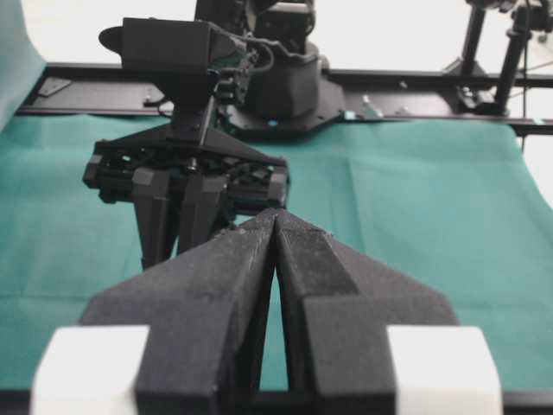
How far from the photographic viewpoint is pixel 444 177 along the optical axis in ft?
1.993

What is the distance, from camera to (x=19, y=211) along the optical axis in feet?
1.812

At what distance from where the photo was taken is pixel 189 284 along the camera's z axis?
69 mm

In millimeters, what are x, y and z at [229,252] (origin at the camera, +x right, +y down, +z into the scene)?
(-6, 7, 84)

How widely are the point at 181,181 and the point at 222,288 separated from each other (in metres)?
0.263

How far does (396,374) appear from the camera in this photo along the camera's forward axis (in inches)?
2.01

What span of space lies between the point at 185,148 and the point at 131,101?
0.431 meters

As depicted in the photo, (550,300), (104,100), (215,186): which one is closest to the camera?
(215,186)

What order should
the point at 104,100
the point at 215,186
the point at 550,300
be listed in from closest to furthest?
the point at 215,186
the point at 550,300
the point at 104,100

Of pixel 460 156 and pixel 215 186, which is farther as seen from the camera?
pixel 460 156

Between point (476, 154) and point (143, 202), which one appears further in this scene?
point (476, 154)

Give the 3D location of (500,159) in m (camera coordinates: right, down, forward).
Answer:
(0.270, -0.051, 0.634)

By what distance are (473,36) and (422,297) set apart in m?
0.811

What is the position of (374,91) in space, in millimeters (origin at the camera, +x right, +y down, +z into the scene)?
(153, -160, 778)

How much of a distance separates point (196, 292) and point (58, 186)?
1.854 feet

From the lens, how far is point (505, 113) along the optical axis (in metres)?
0.731

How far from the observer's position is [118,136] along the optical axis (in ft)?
2.212

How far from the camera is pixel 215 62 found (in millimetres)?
311

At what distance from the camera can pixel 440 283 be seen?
48.9 cm

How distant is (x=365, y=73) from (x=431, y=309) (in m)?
0.773

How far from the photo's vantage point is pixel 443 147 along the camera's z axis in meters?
0.654

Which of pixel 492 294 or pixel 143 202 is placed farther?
pixel 492 294
